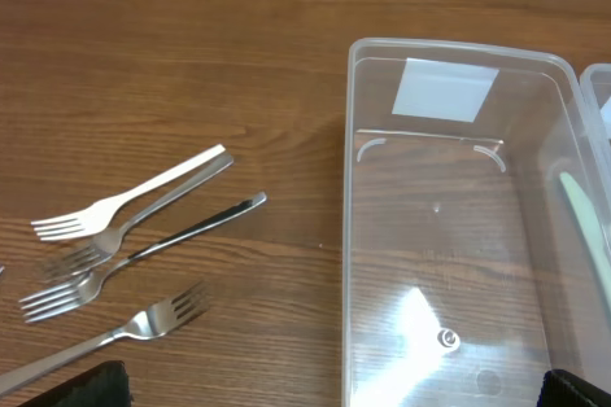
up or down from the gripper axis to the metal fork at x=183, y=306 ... Down.
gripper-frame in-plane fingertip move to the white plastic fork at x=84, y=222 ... Left: 207 mm and down: 71 mm.
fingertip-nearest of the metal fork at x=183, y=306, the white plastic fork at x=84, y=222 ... The metal fork.
